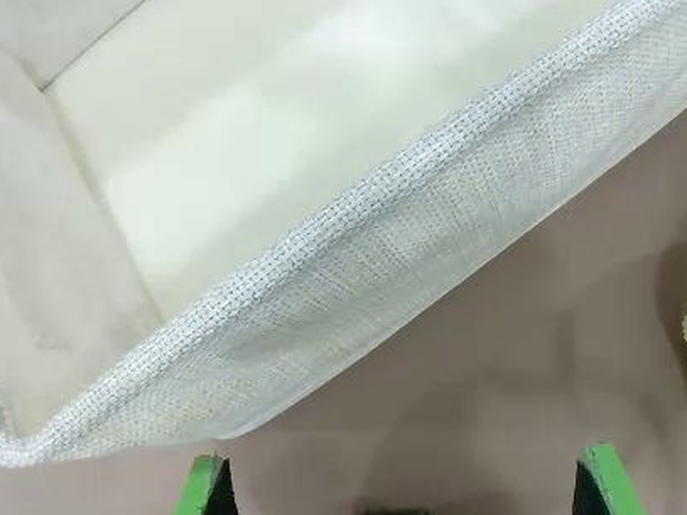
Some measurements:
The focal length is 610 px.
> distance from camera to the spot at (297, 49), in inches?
10.5 inches
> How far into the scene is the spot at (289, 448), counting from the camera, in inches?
9.6 inches
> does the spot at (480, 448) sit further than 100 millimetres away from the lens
yes
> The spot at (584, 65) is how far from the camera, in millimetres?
110 millimetres
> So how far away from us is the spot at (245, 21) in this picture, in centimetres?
27.6 centimetres
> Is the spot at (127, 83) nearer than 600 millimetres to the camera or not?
yes
